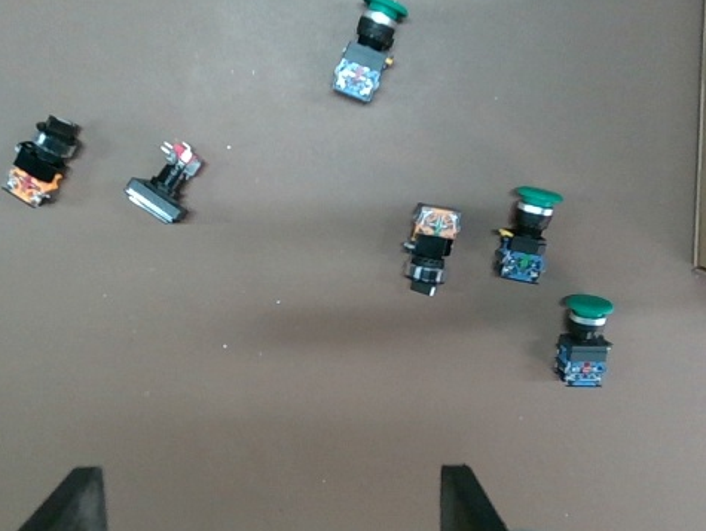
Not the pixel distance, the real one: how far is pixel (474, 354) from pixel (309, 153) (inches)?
9.4 inches.

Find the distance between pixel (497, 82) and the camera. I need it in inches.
19.4 inches.

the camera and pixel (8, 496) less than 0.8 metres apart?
Yep.

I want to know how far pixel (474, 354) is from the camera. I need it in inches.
21.5 inches.

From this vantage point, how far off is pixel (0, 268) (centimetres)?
51.4 centimetres.

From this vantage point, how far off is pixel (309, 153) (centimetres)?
50.0 centimetres.

